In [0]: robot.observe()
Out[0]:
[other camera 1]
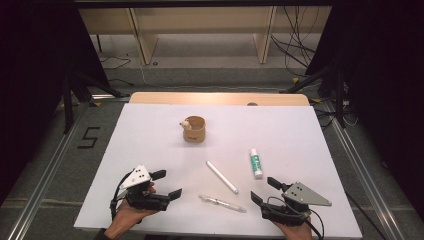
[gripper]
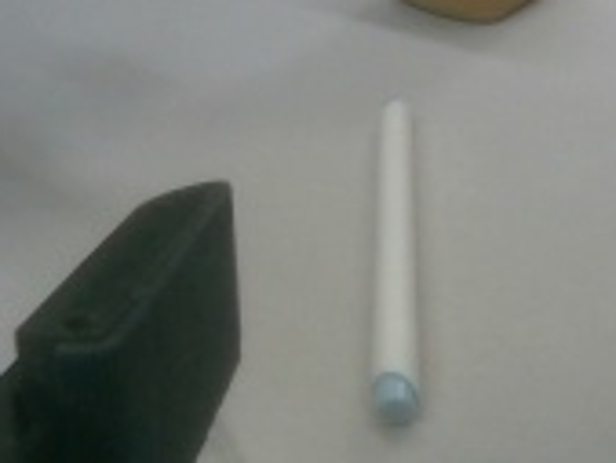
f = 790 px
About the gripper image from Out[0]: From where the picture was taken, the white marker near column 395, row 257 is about 9.4 inches away.
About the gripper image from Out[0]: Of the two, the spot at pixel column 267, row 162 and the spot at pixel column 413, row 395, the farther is the spot at pixel column 267, row 162.
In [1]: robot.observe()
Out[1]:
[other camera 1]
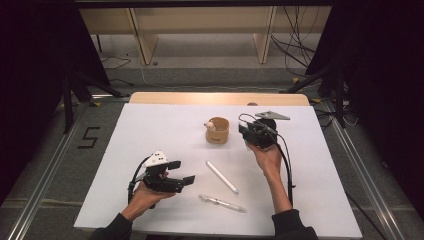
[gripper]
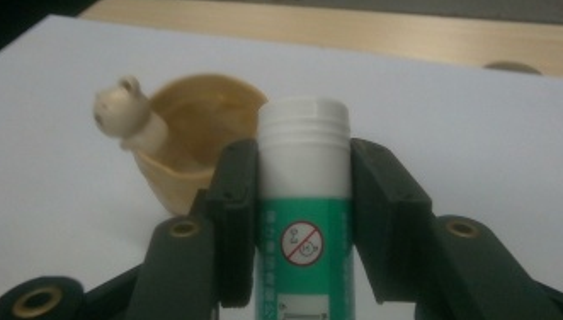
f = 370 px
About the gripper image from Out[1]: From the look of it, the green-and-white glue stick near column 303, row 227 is 3.0 inches from the camera.
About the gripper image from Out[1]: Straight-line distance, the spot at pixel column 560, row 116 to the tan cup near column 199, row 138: 9.3 inches.
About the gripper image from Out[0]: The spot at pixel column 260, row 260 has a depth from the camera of 10.5 inches.
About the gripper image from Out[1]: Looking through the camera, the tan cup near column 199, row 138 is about 9.1 inches away.
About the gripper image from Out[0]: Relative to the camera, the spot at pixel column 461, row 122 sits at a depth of 12.0 inches.
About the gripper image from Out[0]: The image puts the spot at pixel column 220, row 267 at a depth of 3.8 inches.
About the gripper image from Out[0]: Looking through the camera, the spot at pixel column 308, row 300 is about 9.7 inches away.
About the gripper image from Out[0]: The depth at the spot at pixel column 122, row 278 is 3.2 inches.
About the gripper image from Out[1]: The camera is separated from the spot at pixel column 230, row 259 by 2.8 inches.
